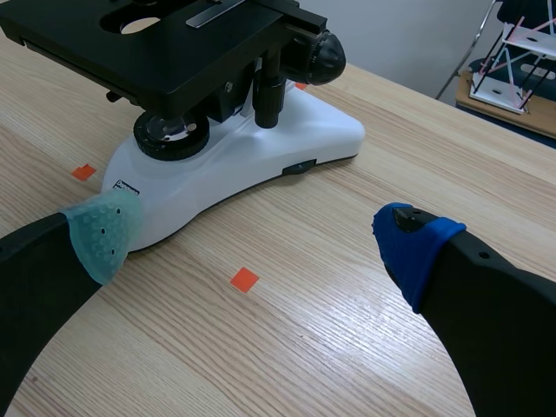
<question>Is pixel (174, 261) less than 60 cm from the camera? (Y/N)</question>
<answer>Y.</answer>
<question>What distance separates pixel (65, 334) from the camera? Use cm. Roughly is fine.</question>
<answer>27 cm.</answer>
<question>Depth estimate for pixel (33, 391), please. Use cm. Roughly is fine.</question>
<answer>25 cm.</answer>
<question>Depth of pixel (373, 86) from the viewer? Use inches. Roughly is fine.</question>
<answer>20 in.</answer>
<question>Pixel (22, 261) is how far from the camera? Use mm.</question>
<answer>80 mm.</answer>
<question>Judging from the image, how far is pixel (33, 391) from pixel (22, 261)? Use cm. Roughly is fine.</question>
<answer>24 cm.</answer>
